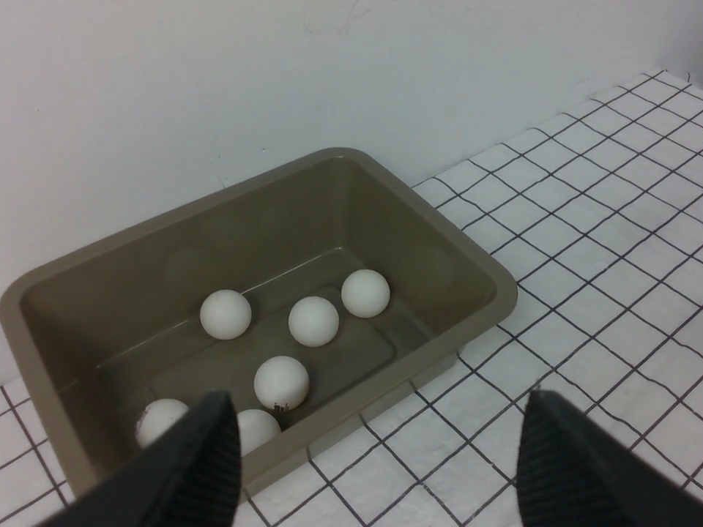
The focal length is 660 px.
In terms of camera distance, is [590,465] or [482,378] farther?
[482,378]

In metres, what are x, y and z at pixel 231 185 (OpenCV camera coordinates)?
(-0.097, -0.063, 0.535)

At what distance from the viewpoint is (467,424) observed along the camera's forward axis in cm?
48.0

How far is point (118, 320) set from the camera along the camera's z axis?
51.6 centimetres

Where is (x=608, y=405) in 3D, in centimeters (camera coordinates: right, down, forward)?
(19.0, 10.6, 48.7)

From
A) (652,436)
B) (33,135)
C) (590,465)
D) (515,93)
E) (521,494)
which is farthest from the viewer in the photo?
(515,93)

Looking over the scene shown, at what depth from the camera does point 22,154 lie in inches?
16.62

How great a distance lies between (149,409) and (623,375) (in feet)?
1.153

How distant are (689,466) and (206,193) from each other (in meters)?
0.406

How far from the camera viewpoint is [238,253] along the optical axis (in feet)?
1.806

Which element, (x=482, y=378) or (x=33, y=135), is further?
(x=482, y=378)

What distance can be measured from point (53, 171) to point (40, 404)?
0.496ft

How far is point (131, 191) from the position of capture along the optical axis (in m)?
0.484

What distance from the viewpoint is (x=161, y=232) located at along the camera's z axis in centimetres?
49.8

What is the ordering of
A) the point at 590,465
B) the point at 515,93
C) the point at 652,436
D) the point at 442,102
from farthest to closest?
the point at 515,93 → the point at 442,102 → the point at 652,436 → the point at 590,465

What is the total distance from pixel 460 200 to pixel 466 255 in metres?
0.188

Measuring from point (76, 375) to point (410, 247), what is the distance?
266 mm

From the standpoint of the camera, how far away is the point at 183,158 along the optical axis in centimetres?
49.4

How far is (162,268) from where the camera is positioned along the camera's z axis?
51.5 centimetres

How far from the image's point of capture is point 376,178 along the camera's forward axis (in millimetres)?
541

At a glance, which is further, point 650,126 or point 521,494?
point 650,126

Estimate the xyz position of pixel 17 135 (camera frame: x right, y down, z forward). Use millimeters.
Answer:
(-204, -78, 413)

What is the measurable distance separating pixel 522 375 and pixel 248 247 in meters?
0.244
